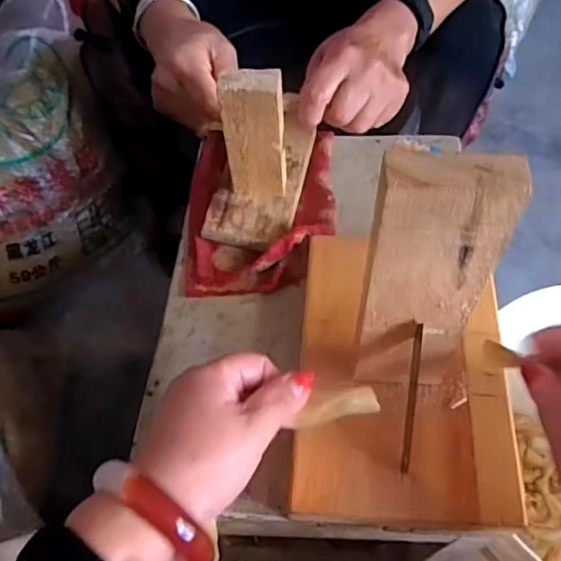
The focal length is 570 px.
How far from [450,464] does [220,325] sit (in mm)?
194

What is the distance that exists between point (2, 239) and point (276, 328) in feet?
1.79

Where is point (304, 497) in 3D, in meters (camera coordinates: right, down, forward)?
(0.015, 0.132, 0.345)

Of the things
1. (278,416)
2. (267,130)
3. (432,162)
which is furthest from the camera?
(267,130)

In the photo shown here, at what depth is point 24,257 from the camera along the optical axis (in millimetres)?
831

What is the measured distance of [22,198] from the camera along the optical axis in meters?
0.81

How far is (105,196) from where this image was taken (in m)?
0.90

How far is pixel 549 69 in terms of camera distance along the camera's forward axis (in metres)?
1.28

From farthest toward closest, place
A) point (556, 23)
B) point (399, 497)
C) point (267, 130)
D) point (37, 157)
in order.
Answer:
1. point (556, 23)
2. point (37, 157)
3. point (267, 130)
4. point (399, 497)

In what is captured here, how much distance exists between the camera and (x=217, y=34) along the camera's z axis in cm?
49.1

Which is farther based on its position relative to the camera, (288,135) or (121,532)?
(288,135)

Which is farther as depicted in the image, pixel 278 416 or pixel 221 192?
pixel 221 192

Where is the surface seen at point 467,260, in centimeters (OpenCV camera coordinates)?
(8.7, -0.9, 26.3)

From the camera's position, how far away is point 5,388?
2.316ft

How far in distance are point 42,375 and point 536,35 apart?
4.261 ft

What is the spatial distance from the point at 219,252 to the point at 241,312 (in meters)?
0.06

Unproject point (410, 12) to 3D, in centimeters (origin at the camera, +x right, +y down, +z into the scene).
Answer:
(12.0, -24.7, 52.6)

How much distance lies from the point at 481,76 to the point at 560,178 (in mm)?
511

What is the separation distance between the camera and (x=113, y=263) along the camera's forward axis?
965mm

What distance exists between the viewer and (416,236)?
251 mm

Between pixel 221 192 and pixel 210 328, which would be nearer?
pixel 210 328

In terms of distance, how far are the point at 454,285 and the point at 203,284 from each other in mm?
238

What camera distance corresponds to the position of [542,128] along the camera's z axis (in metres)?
1.18
